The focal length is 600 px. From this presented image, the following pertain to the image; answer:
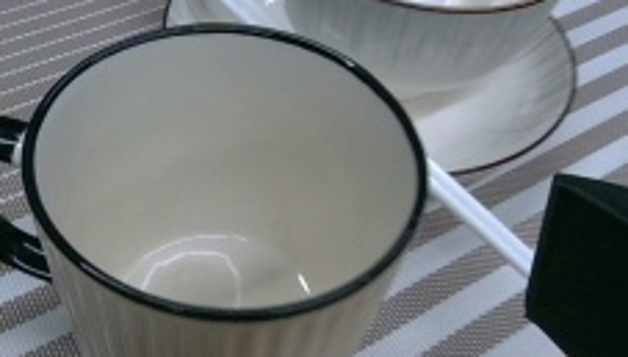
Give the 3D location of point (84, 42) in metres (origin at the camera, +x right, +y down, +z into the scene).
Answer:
(-0.122, -0.072, 0.309)

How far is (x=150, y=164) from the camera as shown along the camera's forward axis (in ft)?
0.617

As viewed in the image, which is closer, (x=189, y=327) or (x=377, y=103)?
(x=189, y=327)

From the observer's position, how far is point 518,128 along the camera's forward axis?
27.5cm

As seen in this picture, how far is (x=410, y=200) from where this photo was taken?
0.137 m

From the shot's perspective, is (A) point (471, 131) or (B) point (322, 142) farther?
(A) point (471, 131)

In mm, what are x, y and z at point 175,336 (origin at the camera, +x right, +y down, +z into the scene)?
(-27, 31, 112)

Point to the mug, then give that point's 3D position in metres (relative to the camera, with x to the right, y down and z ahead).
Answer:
(222,231), at (-0.034, 0.020, 0.221)

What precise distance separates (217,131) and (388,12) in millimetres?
83

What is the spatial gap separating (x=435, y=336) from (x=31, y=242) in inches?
5.79

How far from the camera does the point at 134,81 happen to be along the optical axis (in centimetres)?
16.3

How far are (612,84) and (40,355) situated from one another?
0.309 meters

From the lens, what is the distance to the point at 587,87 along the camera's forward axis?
33.9 centimetres

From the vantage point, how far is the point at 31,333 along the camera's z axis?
198 millimetres

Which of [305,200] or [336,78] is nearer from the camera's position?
[336,78]

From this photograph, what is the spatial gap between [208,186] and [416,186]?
0.296 ft

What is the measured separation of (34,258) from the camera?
7.41 inches

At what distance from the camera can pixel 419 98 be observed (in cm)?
28.7
